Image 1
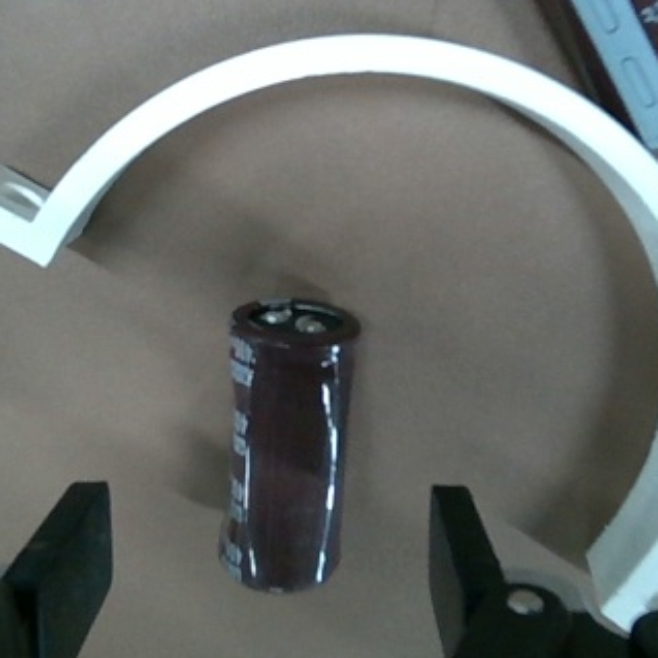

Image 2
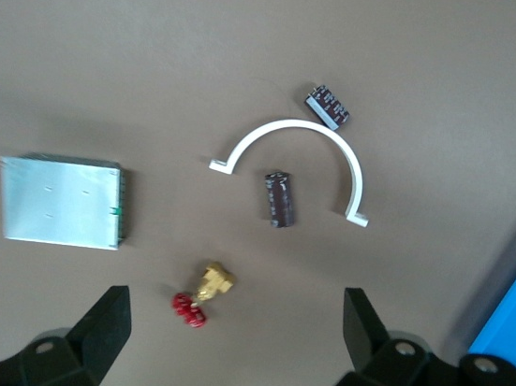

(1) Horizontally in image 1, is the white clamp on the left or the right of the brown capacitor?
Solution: Right
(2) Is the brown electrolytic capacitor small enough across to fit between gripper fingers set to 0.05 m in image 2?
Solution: Yep
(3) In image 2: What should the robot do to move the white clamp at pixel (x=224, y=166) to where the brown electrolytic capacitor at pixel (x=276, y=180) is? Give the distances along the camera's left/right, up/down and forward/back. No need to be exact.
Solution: Right 0.06 m, down 0.02 m, forward 0.01 m
